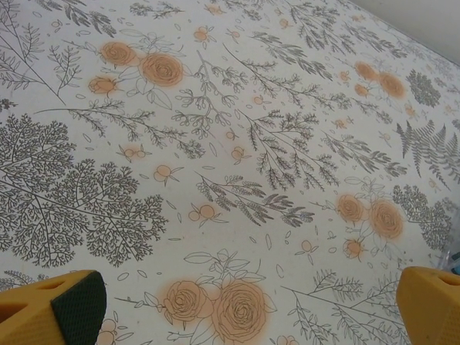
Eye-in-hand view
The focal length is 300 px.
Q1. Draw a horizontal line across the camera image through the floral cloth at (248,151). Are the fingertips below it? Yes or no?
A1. yes

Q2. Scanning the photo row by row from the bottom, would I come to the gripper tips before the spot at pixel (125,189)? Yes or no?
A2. yes

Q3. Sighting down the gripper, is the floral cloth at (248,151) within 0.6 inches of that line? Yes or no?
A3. no

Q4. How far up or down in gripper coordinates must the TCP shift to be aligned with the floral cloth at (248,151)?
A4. 1.3 inches down

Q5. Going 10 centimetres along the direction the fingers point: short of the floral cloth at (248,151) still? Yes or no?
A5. yes

